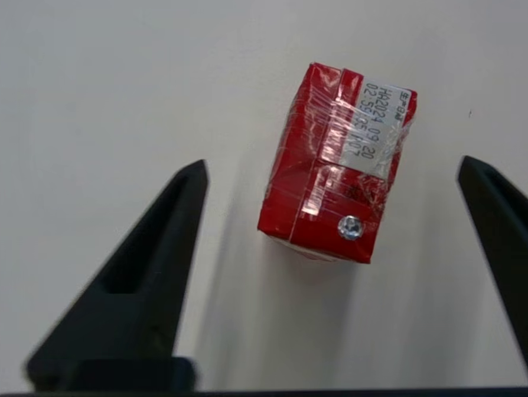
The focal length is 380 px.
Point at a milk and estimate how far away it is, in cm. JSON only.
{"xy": [335, 167], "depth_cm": 9.7}
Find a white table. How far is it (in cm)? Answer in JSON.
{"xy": [43, 60], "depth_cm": 18.3}
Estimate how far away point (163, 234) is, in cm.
9.0
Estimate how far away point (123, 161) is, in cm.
17.8
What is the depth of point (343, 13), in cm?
19.4
